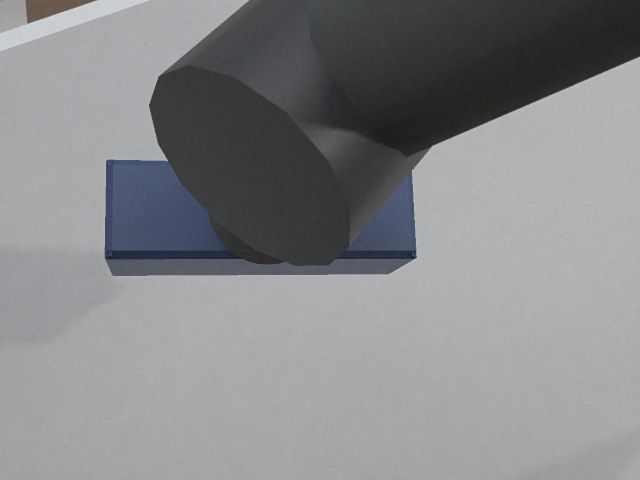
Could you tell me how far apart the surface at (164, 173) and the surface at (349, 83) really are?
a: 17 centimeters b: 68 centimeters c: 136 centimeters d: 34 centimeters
a
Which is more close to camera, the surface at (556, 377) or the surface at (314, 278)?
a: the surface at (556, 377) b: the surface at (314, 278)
b
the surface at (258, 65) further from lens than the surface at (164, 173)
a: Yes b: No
b
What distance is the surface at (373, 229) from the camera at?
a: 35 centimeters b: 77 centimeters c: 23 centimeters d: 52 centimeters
a
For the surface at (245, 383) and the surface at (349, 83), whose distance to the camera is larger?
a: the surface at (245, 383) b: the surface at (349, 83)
a
